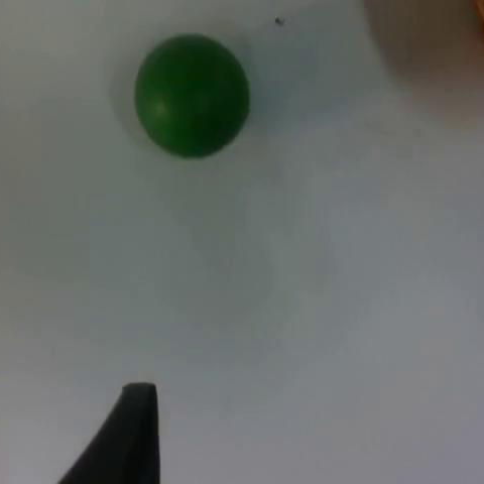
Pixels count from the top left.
The real width of the green ball is roughly 4.3 cm.
The depth of the green ball is 21.3 cm.
